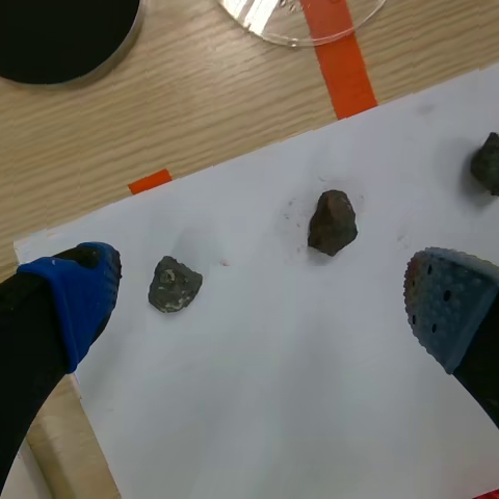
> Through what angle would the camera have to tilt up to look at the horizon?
Approximately 81 deg.
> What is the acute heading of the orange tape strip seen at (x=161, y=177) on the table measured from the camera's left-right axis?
Approximately 24 deg.
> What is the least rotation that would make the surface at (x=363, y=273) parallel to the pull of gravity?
Approximately 90 deg.
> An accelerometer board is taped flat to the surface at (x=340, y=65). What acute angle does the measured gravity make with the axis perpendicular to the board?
Approximately 0 deg.
